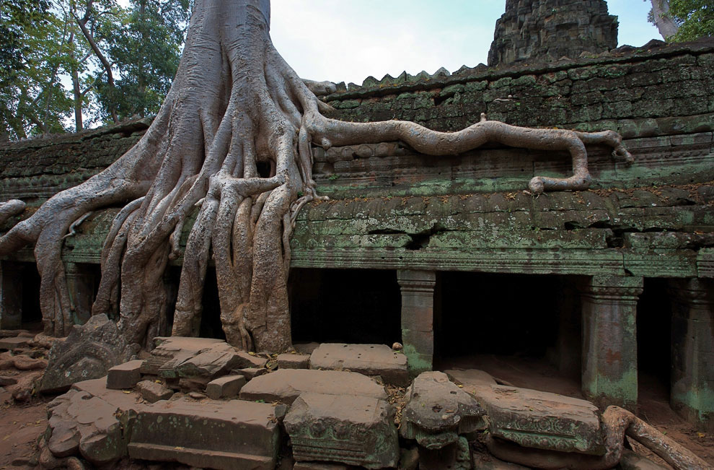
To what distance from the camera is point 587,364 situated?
3.41m

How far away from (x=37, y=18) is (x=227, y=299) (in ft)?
36.6

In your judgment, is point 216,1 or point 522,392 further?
point 216,1

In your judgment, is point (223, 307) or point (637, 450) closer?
point (637, 450)

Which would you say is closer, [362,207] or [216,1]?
[362,207]

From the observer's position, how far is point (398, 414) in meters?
2.80

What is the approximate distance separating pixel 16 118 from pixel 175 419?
18.4m

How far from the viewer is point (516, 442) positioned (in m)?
2.43

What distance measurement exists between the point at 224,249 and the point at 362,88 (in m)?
3.66

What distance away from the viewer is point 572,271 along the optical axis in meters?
3.33

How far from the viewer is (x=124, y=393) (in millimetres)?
3139

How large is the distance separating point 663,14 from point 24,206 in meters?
20.0

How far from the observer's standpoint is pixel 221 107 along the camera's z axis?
230 inches

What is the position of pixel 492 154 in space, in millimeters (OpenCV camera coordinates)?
(1885, -1116, 4637)

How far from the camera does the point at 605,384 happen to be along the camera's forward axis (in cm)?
326

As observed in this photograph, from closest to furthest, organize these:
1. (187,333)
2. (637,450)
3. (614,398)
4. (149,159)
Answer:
(637,450) → (614,398) → (187,333) → (149,159)

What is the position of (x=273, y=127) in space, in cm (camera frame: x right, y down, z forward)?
(-129, -167, 516)

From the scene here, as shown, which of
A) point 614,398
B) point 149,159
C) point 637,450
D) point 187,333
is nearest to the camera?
point 637,450

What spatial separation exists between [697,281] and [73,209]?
7.95 m

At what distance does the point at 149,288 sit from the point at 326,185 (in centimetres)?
281

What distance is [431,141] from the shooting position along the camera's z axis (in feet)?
15.0

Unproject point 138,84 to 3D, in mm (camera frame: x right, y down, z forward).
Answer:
(-9416, -6453, 14312)

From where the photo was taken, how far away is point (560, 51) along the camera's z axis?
901cm
